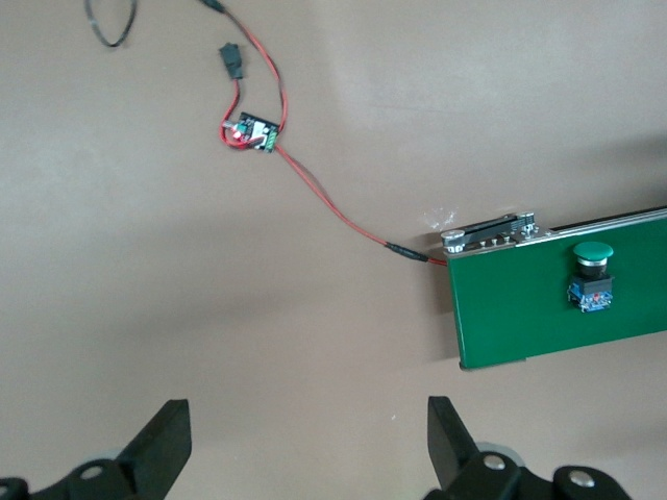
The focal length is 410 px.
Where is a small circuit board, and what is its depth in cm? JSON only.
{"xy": [251, 127], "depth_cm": 48.8}
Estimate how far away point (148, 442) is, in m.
0.118
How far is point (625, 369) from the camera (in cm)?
59.4
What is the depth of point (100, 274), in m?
0.538
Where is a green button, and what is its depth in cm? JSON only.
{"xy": [591, 250], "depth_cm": 46.3}
